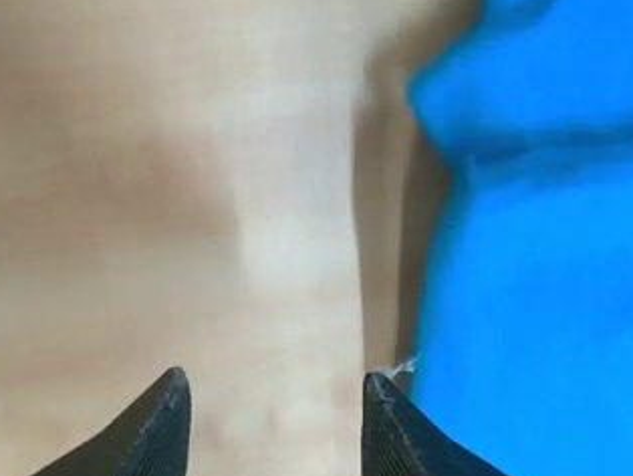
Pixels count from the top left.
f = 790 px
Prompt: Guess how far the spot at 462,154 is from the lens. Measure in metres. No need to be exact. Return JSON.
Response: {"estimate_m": 0.17}

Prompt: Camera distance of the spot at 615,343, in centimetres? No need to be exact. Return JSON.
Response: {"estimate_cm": 21}

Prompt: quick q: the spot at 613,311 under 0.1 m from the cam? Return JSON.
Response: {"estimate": false}

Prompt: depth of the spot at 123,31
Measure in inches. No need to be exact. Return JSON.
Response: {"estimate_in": 6}

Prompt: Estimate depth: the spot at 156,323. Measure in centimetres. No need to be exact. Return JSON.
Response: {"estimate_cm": 18}

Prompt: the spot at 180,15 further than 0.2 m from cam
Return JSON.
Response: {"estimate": false}

